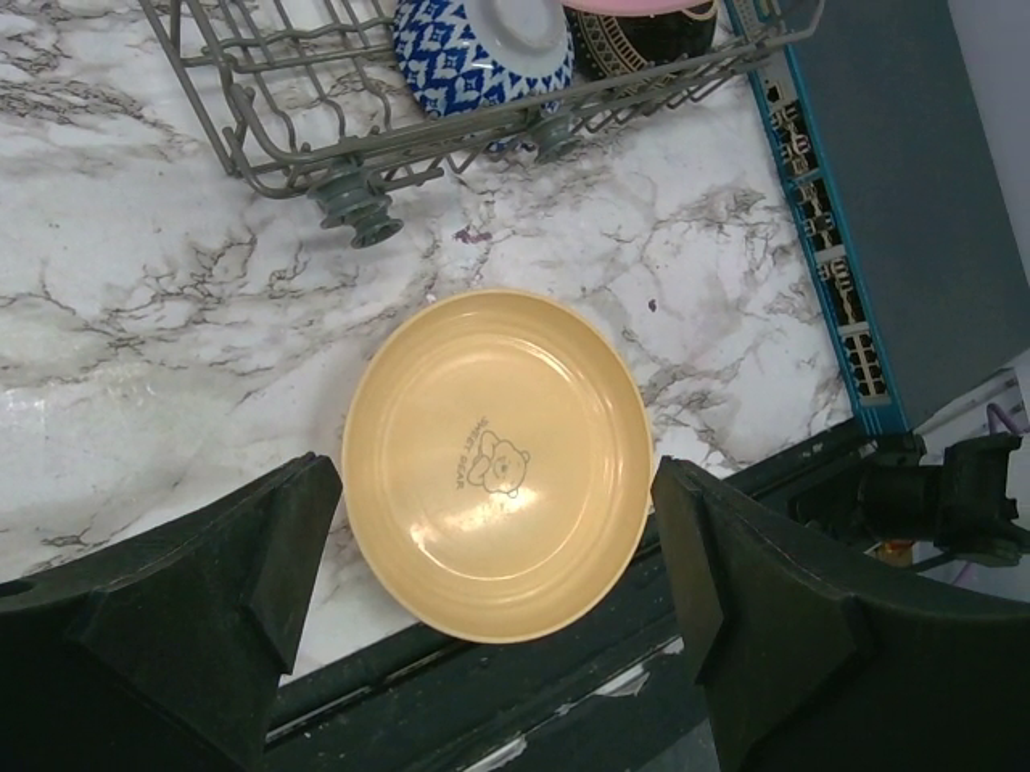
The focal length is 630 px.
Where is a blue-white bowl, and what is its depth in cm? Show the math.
Position in the image: (470, 55)
Opposite edges: (398, 58), (572, 58)
Apparent size = 572 - 398 = 174 px
Physical size ~ 10.3 cm
Distance = focal length * physical size / apparent size = 630 * 10.3 / 174 = 37.3 cm
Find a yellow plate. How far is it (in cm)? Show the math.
Position in the image: (499, 433)
Opposite edges: (496, 291), (496, 642)
Apparent size = 642 - 291 = 351 px
Physical size ~ 19.6 cm
Distance = focal length * physical size / apparent size = 630 * 19.6 / 351 = 35.2 cm
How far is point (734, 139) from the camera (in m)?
0.525
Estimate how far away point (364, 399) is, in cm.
32.8
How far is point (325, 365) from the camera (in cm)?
34.1
